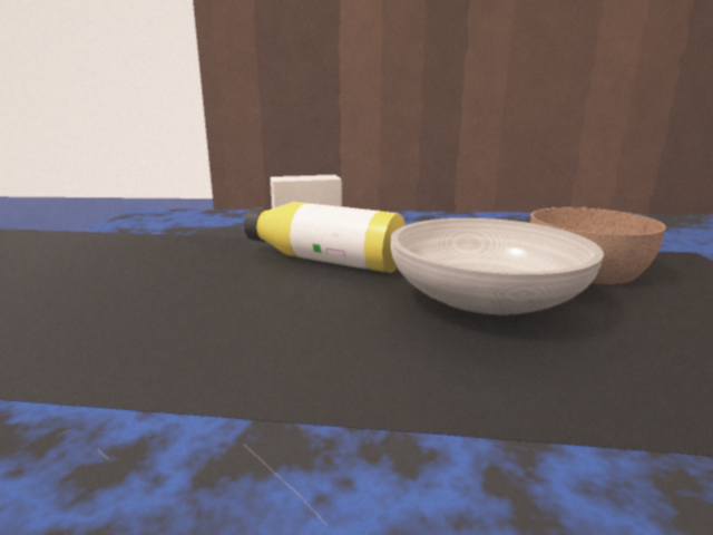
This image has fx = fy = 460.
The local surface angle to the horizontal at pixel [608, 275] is 61 degrees.
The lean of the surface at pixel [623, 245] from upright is 3 degrees.
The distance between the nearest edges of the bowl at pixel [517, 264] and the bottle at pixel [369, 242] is 0.012 m.
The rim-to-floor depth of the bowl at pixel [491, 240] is 0.034 m.
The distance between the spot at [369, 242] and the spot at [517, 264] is 0.109 m.
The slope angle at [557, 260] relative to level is 54 degrees.
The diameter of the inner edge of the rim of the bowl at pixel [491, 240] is 0.120 m.
